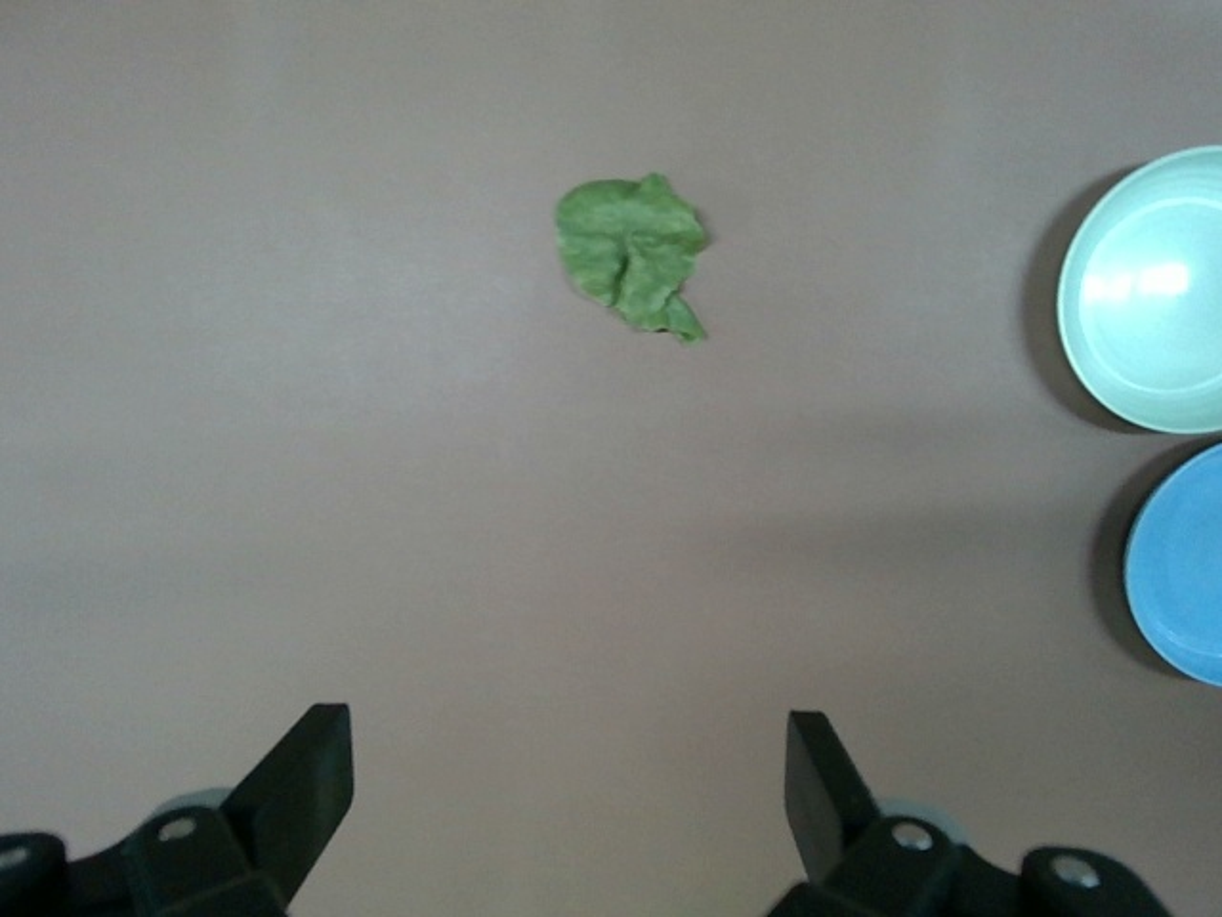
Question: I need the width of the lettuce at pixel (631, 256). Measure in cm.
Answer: 10.2 cm

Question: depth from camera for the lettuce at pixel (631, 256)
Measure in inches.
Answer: 21.5 in

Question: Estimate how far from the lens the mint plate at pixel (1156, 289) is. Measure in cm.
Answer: 53.8 cm

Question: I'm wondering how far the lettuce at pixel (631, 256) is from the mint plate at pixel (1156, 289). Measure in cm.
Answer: 38.6 cm

